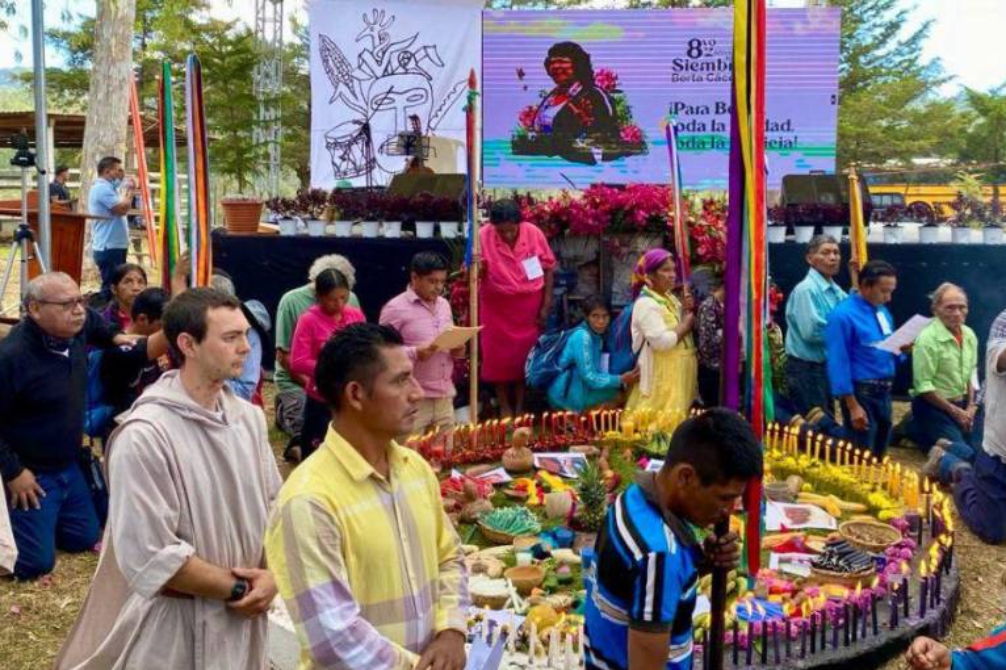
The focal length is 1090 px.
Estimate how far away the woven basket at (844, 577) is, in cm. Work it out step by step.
Endpoints: (812, 576), (877, 577)
Real size ≈ 32.1 cm
Apparent size = √((877 − 812)² + (577 − 576)²) = 65 px
Depth = focal length × real size ÷ apparent size = 1090 × 32.1 ÷ 65 = 538.3 cm
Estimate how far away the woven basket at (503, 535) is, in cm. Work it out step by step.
Endpoints: (477, 527), (529, 537)
Real size ≈ 29.6 cm
Apparent size = √((529 − 477)² + (537 − 527)²) = 53 px
Depth = focal length × real size ÷ apparent size = 1090 × 29.6 ÷ 53 = 608.8 cm
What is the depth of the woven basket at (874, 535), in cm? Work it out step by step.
Endpoints: (839, 525), (902, 540)
Real size ≈ 35.1 cm
Apparent size = √((902 − 839)² + (540 − 525)²) = 65 px
Depth = focal length × real size ÷ apparent size = 1090 × 35.1 ÷ 65 = 588.6 cm
